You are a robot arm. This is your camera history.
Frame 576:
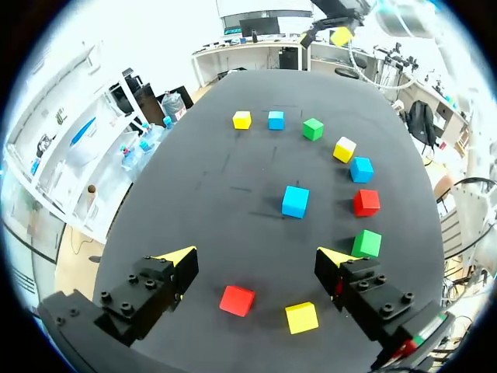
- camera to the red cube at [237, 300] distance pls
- ~14.6 cm
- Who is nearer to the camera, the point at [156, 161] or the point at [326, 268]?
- the point at [326, 268]
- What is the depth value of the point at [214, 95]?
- ~48.5 cm
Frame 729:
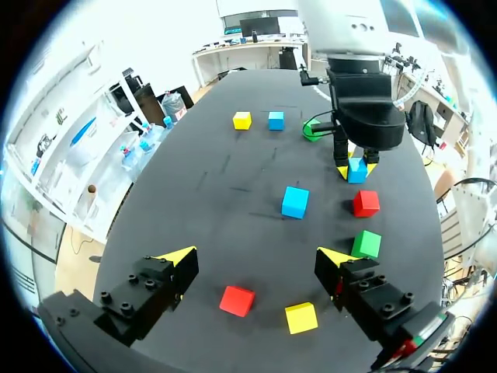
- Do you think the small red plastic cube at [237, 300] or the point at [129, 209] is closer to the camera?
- the small red plastic cube at [237, 300]
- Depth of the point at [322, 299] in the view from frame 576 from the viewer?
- ~15.7 cm
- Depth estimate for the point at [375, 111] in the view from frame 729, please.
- ~11.3 cm
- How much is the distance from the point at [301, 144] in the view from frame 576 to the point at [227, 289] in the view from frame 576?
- ~27.3 cm
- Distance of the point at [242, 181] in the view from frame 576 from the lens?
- ~26.8 cm
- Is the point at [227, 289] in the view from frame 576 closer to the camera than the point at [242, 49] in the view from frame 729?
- yes
